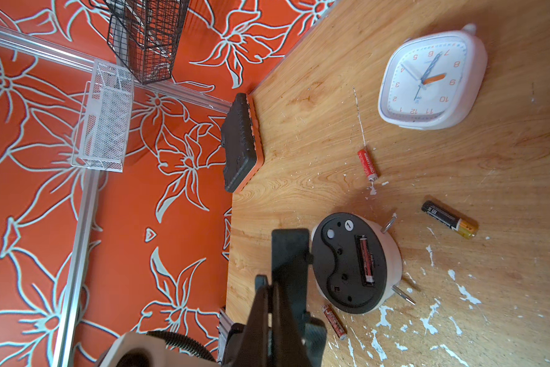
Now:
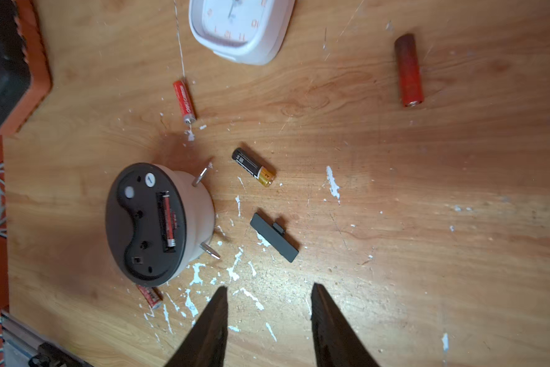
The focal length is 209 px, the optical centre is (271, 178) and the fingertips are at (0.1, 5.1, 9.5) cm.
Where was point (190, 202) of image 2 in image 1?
[386, 246]
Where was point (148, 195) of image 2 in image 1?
[347, 237]
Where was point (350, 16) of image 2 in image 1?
out of view
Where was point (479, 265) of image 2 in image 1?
out of view
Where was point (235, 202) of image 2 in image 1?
[425, 251]
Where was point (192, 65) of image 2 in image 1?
[372, 136]
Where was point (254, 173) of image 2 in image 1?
[452, 224]
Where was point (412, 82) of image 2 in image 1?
out of view
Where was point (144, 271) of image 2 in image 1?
[343, 299]
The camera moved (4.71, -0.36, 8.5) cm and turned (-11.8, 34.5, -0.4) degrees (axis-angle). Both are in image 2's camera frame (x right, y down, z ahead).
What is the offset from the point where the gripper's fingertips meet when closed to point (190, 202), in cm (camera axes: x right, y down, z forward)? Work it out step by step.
Same point in image 1: (386, 246)
Lens distortion: small
With the camera's turn undone = (386, 246) rotated by (11.8, -34.5, 0.4) degrees = (248, 195)
Disparity in x = 248 - 190 = 58 px
Pixels from centre = 248 - 271 = -23 px
Depth = (focal length × move right - pixels from centre × move ahead) / disparity = (209 × 4.71 - (-23) × 8.5) / 58 = (984.39 - (-195.5)) / 58 = 1179.89 / 58 = 20.3 cm
Right of the camera = (x - centre x) × depth / focal length = (190 - 271) × 20.3 / 209 = -7.9 cm
Down from the camera = (y - centre y) × depth / focal length = (202 - 178) × 20.3 / 209 = 2.3 cm
Offset = (right, down, depth) - fingertips = (-7.9, 2.3, 20.3) - (0.1, 5.1, 9.5) = (-8.0, -2.8, 10.8) cm
Would the fingertips close on that exact spot? no
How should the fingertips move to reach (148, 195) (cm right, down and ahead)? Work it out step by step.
Same point in image 1: (347, 237)
Lens distortion: small
With the camera's turn undone = (347, 237) rotated by (11.8, -34.5, 0.4) degrees = (216, 190)
Disparity in x = 216 - 148 = 68 px
Pixels from centre = 216 - 271 = -55 px
Depth = (focal length × move right - pixels from centre × move ahead) / disparity = (209 × 4.71 - (-55) × 8.5) / 68 = (984.39 - (-467.5)) / 68 = 1451.89 / 68 = 21.4 cm
Right of the camera = (x - centre x) × depth / focal length = (148 - 271) × 21.4 / 209 = -12.6 cm
Down from the camera = (y - centre y) × depth / focal length = (195 - 178) × 21.4 / 209 = 1.7 cm
Offset = (right, down, depth) - fingertips = (-12.6, 1.7, 21.4) - (0.1, 5.1, 9.5) = (-12.7, -3.4, 11.9) cm
Would the fingertips close on that exact spot? no
